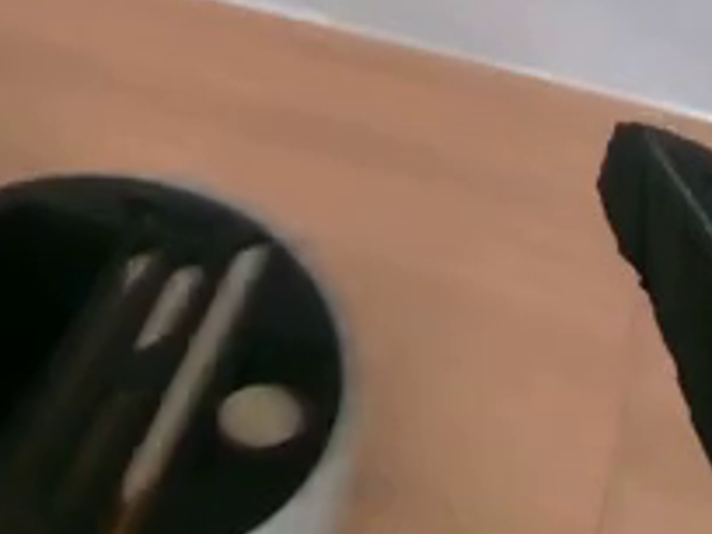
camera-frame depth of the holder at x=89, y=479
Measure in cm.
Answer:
28.4 centimeters
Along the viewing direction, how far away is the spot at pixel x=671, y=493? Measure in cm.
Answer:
56.8 centimeters
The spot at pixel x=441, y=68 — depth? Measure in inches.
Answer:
30.1 inches
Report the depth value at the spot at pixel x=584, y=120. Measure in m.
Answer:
0.742 meters
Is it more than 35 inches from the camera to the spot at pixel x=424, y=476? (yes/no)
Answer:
no
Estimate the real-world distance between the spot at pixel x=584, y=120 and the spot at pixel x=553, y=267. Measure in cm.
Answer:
12.4 centimeters
